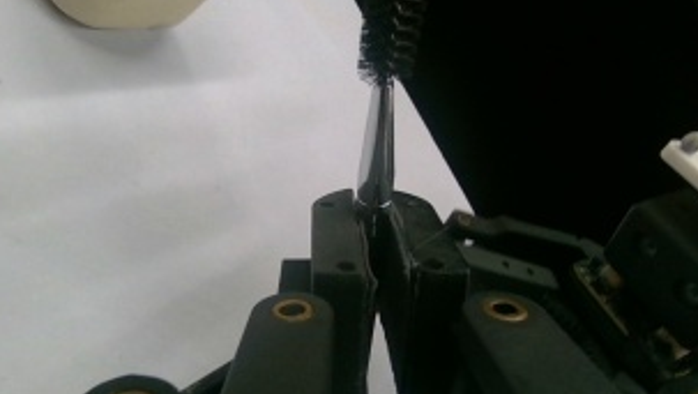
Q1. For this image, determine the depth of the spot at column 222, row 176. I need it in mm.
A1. 264 mm

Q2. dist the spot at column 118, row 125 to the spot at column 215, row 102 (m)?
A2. 0.071 m

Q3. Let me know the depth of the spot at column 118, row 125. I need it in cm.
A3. 22.3 cm

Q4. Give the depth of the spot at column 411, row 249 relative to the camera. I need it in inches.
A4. 3.5 in

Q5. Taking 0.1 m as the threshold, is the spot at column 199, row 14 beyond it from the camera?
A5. yes

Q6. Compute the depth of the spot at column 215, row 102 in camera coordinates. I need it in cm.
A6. 28.5 cm

